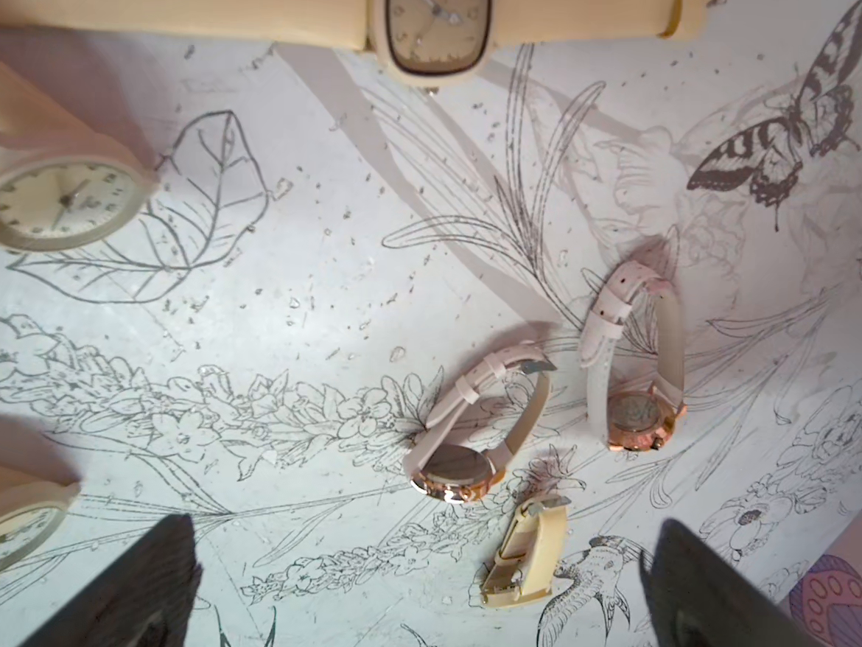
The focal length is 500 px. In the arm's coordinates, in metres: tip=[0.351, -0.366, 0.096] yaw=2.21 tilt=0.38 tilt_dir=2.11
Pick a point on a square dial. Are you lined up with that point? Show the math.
Square dial: pixel (433, 6)
Spot straight below the gripper: (332, 311)
Gap right in the image ≈ 0.032 m
Gap up in the image ≈ 0.083 m
Image right, in the arm's axes = (cos(yaw), sin(yaw)) = (cos(2.21), sin(2.21)) = (-0.597, 0.803)
Image up, in the arm's axes = (-sin(yaw), cos(yaw)) = (-0.803, -0.597)
Move = gap right × image right + gap up × image up = 0.032 × (-0.597, 0.803) + 0.083 × (-0.803, -0.597) = (-0.086, -0.024) m
Goal = tip + move = (0.351, -0.366) + (-0.086, -0.024) = (0.265, -0.390) m
Distance to move = √((-0.086)² + (-0.024)²) = 0.089 m
Lined up (within 0.02 m)? 0.089 ≥ 0.02, so no
